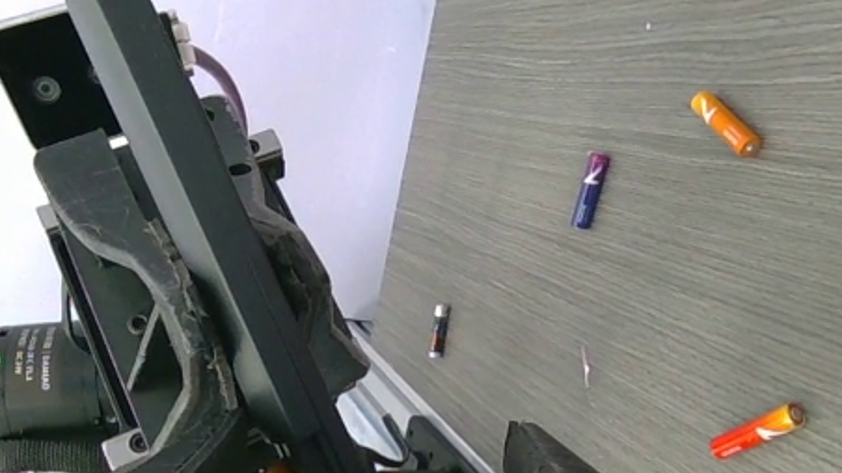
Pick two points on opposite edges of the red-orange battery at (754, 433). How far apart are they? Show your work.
Actual size ~ 4.3 cm
Edges: (712, 453), (803, 411)
Size in the image = sqrt((803 - 712)**2 + (453 - 411)**2) = 100 px
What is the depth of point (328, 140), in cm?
68.2
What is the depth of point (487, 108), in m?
0.535
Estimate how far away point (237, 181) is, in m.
0.196
